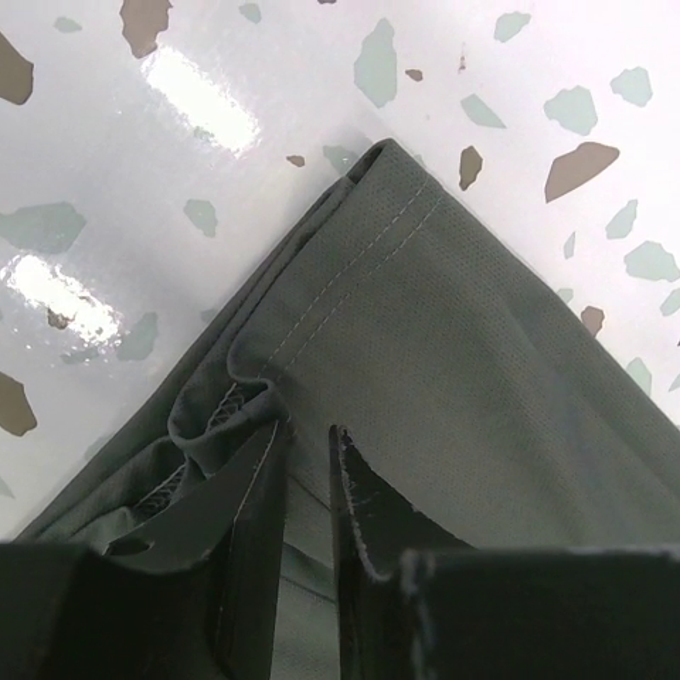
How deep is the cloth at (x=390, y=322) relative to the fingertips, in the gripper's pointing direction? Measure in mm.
32 mm
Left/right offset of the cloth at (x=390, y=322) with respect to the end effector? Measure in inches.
right 0.9 in
